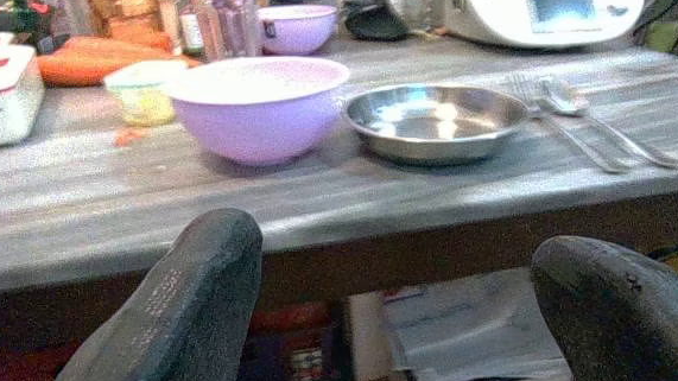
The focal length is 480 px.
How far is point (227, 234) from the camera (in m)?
0.087
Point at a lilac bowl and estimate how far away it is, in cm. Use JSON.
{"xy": [257, 112], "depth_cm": 33.7}
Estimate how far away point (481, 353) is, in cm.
83.3
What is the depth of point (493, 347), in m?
0.841
